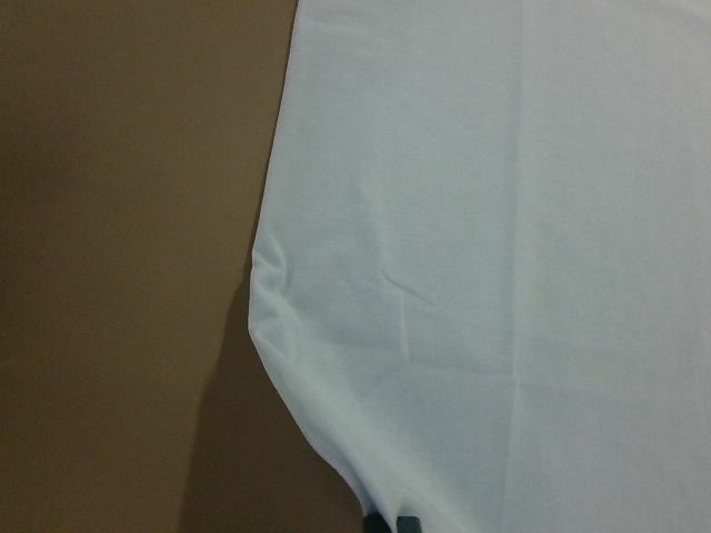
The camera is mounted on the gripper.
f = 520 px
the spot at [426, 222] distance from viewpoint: 27 cm
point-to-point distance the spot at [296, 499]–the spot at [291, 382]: 5 cm
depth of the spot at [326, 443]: 20 cm
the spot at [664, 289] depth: 30 cm
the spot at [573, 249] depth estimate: 29 cm
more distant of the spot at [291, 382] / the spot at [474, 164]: the spot at [474, 164]
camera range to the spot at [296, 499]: 22 cm
